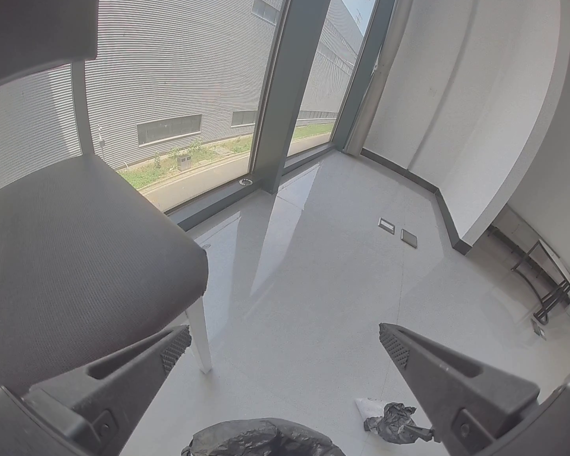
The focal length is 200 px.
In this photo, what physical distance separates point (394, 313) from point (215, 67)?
3.779ft

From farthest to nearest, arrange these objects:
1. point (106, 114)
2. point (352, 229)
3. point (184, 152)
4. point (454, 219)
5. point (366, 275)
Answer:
1. point (454, 219)
2. point (352, 229)
3. point (366, 275)
4. point (184, 152)
5. point (106, 114)

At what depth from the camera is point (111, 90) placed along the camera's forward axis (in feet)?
1.151

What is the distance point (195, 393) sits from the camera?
0.385 meters

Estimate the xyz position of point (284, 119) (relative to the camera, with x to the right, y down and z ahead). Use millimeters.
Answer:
(1, -514, 901)

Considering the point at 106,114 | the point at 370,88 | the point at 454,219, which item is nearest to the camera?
the point at 106,114

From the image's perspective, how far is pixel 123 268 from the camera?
0.138m

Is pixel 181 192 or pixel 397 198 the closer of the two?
pixel 181 192

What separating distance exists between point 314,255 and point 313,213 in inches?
12.85

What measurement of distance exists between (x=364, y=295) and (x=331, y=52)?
5.241ft

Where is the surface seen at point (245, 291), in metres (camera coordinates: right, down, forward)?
(-0.133, 0.213, 0.655)

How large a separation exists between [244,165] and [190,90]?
0.540 meters

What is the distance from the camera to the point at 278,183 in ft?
3.751

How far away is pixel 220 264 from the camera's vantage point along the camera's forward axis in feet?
2.340

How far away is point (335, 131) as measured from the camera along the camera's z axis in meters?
2.190

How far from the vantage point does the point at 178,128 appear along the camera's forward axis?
604 mm

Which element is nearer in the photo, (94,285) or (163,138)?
(94,285)

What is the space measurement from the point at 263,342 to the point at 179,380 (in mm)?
252

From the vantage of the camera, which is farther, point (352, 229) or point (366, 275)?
point (352, 229)

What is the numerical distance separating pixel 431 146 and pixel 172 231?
2.762 m

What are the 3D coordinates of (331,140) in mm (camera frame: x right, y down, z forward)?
(546, -1025, 2262)

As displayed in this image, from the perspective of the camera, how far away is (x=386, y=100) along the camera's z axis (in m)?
1.978

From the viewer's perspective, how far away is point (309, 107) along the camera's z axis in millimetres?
1358
